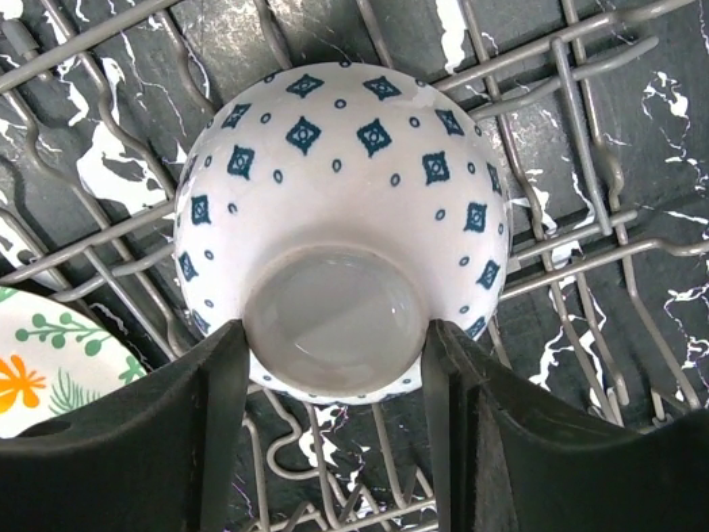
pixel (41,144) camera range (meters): 0.184
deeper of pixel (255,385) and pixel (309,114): pixel (309,114)
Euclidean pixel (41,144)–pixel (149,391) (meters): 0.140
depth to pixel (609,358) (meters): 0.225
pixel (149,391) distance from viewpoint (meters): 0.083
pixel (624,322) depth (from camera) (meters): 0.221
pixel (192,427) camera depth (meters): 0.073
